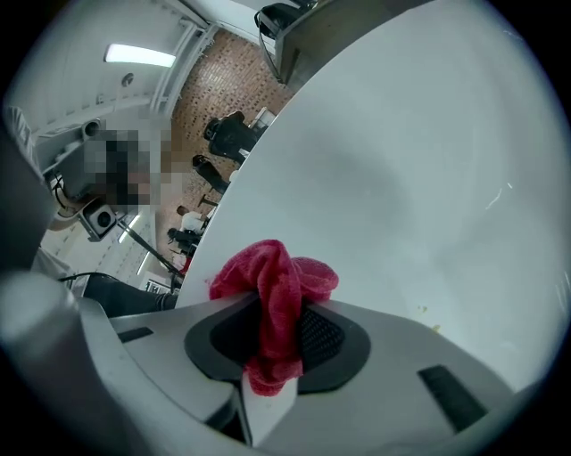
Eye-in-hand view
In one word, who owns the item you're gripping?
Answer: Unknown
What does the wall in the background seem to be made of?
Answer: Brick
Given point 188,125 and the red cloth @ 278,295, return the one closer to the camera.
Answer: I'd say the red cloth @ 278,295.
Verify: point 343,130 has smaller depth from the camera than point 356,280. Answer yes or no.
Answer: yes
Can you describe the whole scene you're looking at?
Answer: My gripper is holding a crumpled reddish-pink cloth over a smooth white surface with a few small yellowish specks on it. Beyond the surface, tilted in the view, is a room with a brick wall, a bright ceiling light and several people in the background. Part of the background on the left is pixelated.
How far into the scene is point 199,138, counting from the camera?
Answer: Roughly 1905 millimeters from the viewpoint.
